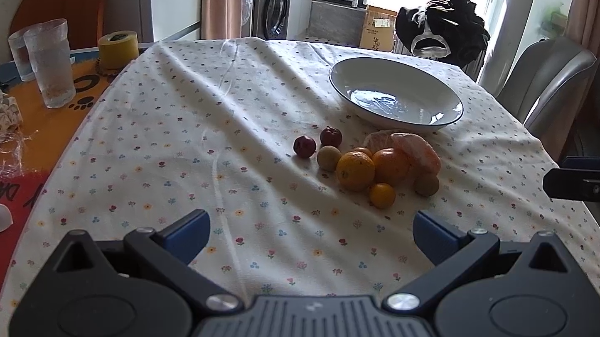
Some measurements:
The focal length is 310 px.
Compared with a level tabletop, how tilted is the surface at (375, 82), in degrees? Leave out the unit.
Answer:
24
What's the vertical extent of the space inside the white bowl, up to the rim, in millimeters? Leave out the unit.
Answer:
33
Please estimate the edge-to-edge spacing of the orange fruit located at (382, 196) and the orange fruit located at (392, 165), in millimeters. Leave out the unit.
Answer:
14
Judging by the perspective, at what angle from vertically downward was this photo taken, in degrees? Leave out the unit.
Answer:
48
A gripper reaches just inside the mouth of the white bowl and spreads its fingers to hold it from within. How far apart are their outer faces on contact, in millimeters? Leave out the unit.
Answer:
194
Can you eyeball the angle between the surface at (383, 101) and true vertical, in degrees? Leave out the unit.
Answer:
89
